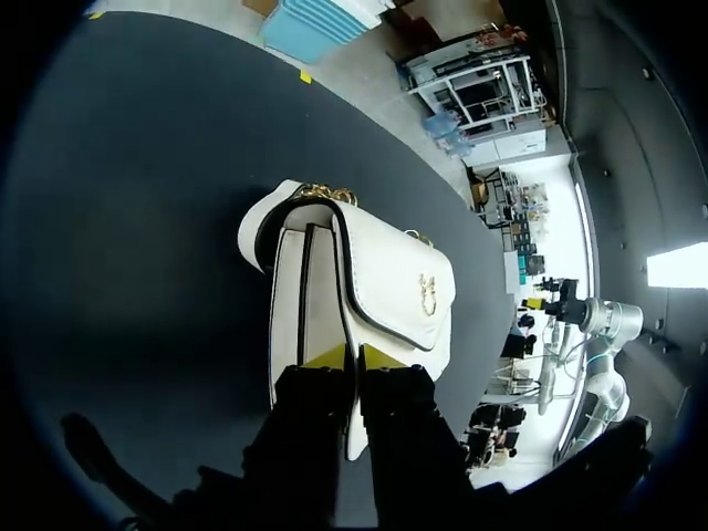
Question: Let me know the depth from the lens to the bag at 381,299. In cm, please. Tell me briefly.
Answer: Somewhere near 12.1 cm.

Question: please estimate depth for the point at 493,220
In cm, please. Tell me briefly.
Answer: It's about 459.4 cm away.

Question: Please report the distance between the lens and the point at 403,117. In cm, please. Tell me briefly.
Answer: Depth: 234.1 cm.

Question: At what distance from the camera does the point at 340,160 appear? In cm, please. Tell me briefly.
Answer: Approximately 21.8 cm.

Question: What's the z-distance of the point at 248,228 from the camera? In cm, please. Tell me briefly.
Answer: Somewhere near 13.6 cm.

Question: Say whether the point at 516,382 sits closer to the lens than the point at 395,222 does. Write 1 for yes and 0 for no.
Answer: 0

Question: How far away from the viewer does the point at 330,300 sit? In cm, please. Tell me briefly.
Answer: Roughly 11.7 cm.

